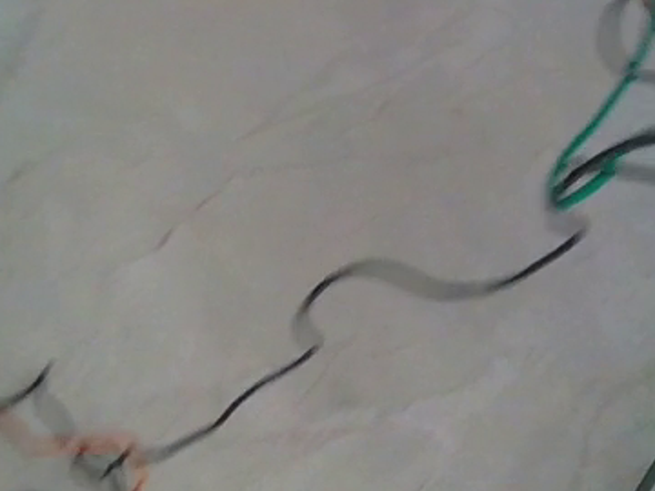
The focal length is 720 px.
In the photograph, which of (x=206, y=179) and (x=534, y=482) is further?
(x=534, y=482)

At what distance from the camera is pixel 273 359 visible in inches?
11.18

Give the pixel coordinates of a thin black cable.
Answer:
[341, 271]

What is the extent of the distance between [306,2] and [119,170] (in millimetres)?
137

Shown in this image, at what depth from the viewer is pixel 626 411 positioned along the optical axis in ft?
1.269

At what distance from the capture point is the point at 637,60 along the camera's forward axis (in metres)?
0.511

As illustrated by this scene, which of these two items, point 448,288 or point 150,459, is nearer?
point 150,459

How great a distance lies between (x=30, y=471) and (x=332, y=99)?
205 millimetres

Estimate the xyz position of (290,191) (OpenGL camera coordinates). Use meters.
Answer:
(-0.016, 0.023, -0.313)

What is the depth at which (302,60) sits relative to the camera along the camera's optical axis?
0.340 meters

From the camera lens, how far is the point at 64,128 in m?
0.269

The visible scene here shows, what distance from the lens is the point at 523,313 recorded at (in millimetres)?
367

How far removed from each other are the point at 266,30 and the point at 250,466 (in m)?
0.194

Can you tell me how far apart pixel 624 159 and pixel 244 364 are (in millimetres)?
314

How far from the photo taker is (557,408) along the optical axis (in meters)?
0.359

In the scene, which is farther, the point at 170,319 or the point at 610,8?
the point at 610,8

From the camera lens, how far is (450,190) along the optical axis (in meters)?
0.366

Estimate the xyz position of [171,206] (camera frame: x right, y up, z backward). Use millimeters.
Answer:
(-60, 15, -281)
